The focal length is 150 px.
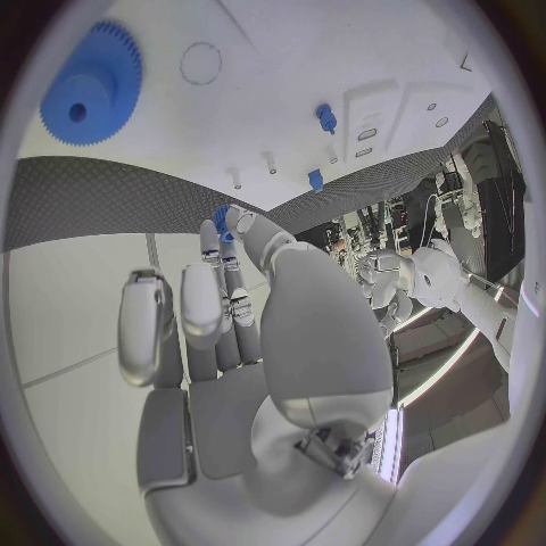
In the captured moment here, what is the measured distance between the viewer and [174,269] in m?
0.764

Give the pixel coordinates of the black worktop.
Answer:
(102, 205)

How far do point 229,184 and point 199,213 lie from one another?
0.248 ft

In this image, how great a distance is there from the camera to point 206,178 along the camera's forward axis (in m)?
0.153

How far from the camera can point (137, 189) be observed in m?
0.120

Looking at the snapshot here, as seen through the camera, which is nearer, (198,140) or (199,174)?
(198,140)

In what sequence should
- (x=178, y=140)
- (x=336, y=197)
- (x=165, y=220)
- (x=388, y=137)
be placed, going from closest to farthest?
1. (x=178, y=140)
2. (x=388, y=137)
3. (x=165, y=220)
4. (x=336, y=197)

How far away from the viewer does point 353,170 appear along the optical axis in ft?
0.722

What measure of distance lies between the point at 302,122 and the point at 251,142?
0.050 metres

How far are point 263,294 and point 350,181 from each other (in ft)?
3.343

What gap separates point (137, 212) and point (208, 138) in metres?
0.130

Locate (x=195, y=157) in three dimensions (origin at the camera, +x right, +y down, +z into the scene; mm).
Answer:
(-68, -86, 119)

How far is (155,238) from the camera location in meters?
0.681

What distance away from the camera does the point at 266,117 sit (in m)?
0.104

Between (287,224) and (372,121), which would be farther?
(287,224)

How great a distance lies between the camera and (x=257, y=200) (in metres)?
0.251

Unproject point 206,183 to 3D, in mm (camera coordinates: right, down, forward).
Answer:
(-72, -84, 162)

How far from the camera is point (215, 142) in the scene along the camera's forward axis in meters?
0.112

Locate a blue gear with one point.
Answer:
(91, 85)
